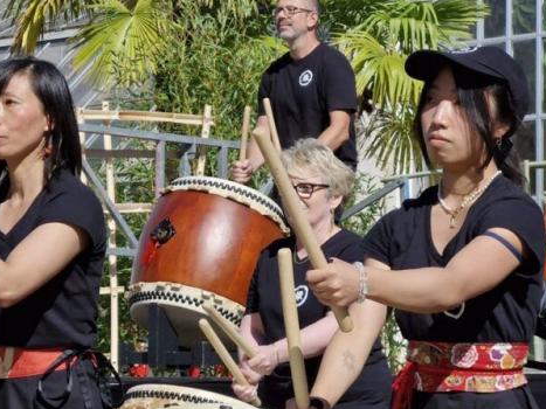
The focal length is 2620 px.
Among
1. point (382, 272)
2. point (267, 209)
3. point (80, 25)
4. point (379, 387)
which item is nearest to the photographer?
point (382, 272)

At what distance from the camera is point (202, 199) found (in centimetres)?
1185

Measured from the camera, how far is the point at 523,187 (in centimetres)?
665

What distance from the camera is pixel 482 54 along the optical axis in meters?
6.47

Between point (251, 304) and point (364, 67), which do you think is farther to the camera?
point (364, 67)

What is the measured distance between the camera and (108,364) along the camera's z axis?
24.0 feet

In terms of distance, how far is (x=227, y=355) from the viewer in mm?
6747

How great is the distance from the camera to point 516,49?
63.1 feet

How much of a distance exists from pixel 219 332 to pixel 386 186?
156 inches

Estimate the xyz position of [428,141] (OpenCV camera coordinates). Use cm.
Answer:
(39, -16, 650)

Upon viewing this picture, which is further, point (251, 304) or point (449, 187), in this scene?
point (251, 304)

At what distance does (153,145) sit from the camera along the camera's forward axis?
16.6 m

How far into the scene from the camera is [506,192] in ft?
21.1

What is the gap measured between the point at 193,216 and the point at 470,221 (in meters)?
5.51

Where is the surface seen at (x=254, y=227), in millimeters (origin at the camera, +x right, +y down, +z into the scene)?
(-83, 102, 11668)

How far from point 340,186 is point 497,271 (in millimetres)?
2949

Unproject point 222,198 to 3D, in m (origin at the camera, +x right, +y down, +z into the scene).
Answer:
(-0.23, -0.03, 11.75)

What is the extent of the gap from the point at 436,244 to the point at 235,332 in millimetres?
598

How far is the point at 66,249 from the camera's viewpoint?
22.5ft

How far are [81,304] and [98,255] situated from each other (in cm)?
17

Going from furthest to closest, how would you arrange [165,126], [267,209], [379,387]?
[165,126], [267,209], [379,387]

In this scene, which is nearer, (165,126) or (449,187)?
(449,187)

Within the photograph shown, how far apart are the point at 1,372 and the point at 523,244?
1.55 metres
